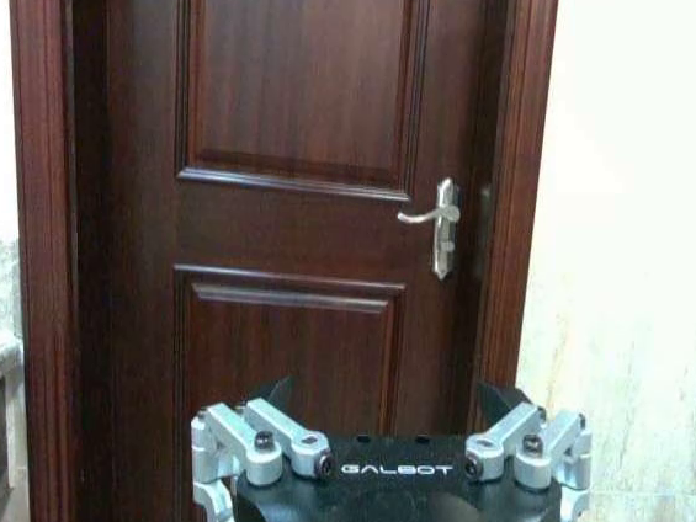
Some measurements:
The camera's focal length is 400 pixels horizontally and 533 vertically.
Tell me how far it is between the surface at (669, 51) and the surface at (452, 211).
Approximately 41.3 cm
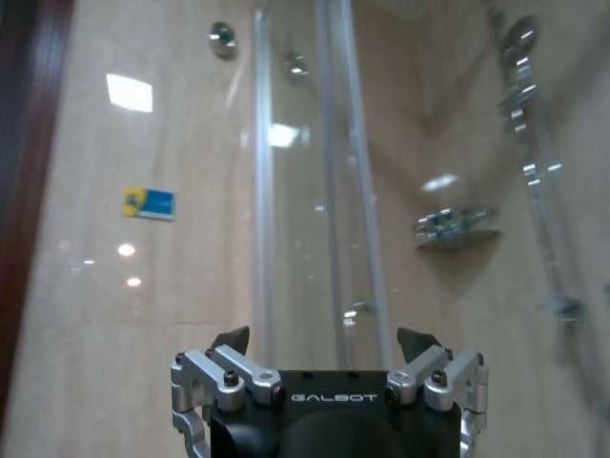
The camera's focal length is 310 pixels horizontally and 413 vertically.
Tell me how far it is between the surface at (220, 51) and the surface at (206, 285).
Approximately 56.8 cm
